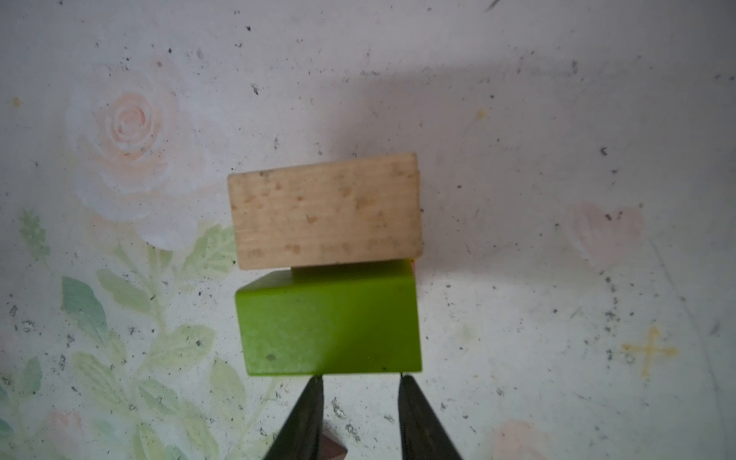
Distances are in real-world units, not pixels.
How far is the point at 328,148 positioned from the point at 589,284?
0.159 metres

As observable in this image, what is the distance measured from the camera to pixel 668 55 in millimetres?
121

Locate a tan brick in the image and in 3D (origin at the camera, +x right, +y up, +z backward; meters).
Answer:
(326, 211), at (-0.011, 0.009, -0.078)

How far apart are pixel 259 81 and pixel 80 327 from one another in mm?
212

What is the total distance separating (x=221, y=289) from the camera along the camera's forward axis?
17.0cm

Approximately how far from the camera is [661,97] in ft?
0.406

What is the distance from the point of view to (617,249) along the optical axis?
13.5cm

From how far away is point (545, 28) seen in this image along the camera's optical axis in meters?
0.127

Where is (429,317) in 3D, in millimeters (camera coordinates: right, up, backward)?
(41, -41, -153)

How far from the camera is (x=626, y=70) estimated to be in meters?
0.124

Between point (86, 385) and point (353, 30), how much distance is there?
298 mm

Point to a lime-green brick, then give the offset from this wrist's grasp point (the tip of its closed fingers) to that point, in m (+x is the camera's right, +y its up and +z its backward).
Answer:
[326, 322], offset (-0.010, 0.027, 0.012)

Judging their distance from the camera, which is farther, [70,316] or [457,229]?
[70,316]

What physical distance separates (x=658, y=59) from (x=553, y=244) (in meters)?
0.092

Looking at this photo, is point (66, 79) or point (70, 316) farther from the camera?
point (70, 316)

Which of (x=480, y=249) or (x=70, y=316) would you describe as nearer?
(x=480, y=249)

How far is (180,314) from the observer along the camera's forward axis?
0.578 ft

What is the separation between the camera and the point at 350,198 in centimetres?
7.7

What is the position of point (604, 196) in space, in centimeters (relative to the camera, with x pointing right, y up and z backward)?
(12.5, 2.3, -13.2)
